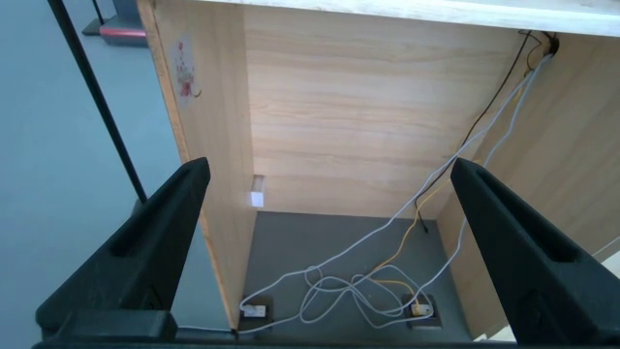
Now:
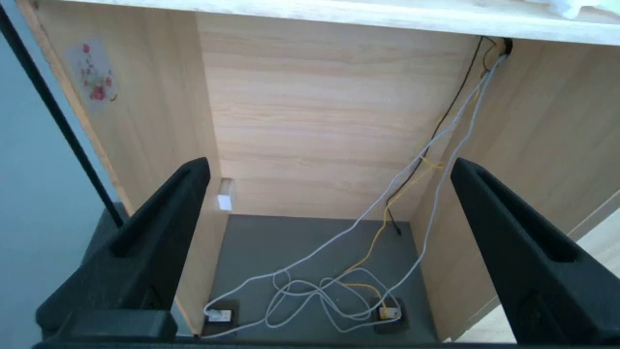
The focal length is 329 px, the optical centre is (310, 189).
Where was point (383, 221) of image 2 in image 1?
[413, 219]
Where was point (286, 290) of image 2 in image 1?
[318, 286]
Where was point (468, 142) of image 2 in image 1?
[506, 142]
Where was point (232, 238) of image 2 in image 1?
[262, 235]
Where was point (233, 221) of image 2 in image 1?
[263, 218]
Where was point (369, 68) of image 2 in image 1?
[411, 66]
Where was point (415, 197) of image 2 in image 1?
[444, 195]
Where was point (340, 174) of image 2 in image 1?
[372, 171]
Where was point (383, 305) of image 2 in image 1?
[415, 302]
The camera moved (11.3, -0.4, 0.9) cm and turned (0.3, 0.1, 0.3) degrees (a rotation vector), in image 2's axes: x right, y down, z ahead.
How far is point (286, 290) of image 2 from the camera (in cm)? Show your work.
Same point in image 1: (318, 286)
Lens distortion: small
With the camera's turn undone = (318, 286) rotated by (-0.3, -0.1, -0.3) degrees = (318, 288)
Shift in x = 318 - 286 = 32 px
Pixels from centre = 318 - 310 = 8 px
Depth = (focal length * move right - pixels from centre * move ahead) / shift = (329 * 11.3 - 8 * 0.9) / 32 = (3717.7 - 7.2) / 32 = 3710.5 / 32 = 116.0 cm
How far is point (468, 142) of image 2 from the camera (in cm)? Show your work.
Same point in image 1: (506, 142)
Lens distortion: small
With the camera's turn undone = (506, 142) rotated by (-0.3, -0.1, -0.3) degrees = (505, 143)
Shift in x = 505 - 468 = 37 px
Pixels from centre = 505 - 310 = 195 px
Depth = (focal length * move right - pixels from centre * move ahead) / shift = (329 * 11.3 - 195 * 0.9) / 37 = (3717.7 - 175.5) / 37 = 3542.2 / 37 = 95.7 cm
